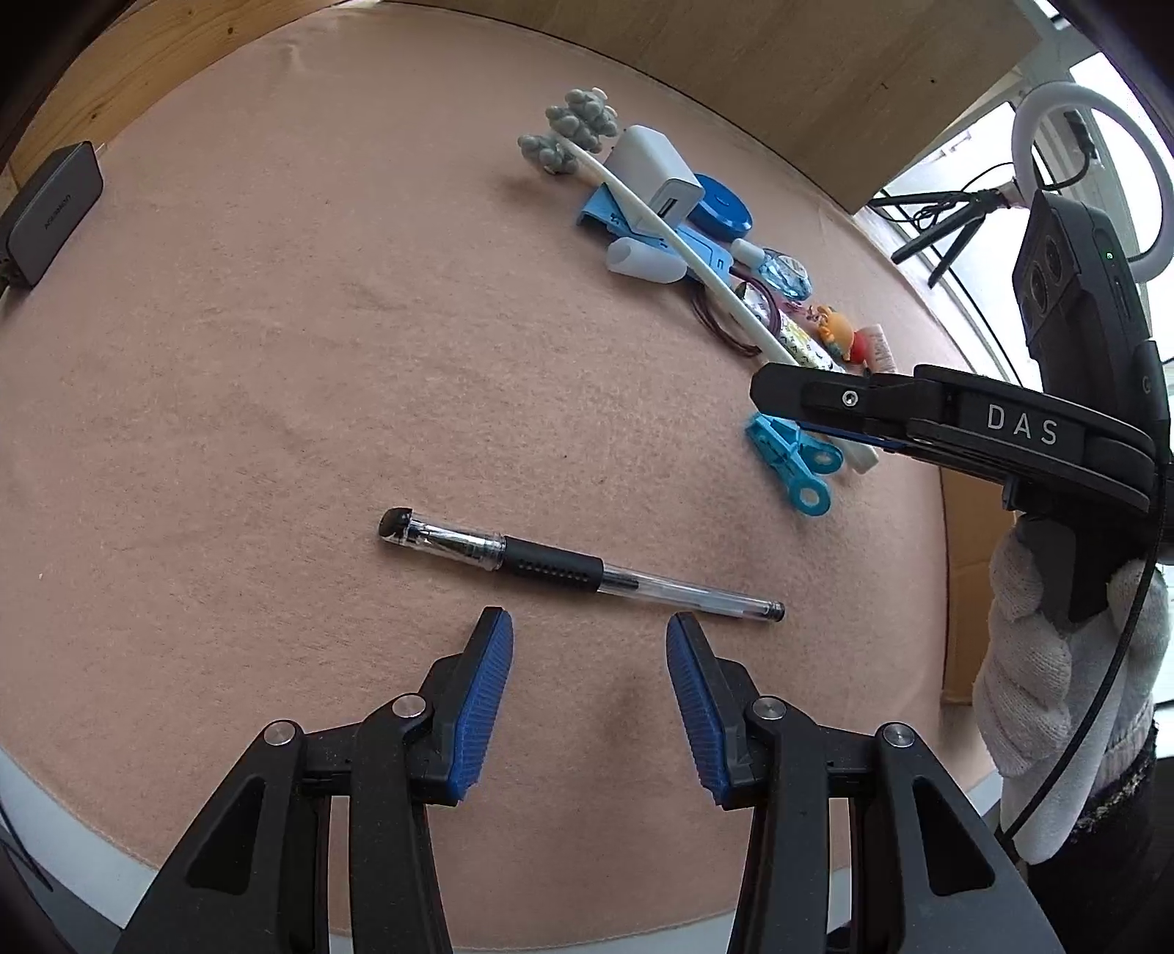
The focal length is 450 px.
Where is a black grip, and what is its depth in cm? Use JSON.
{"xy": [552, 564], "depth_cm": 12.6}
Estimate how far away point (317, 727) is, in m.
0.095
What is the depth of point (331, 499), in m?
0.112
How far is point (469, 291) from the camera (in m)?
0.145
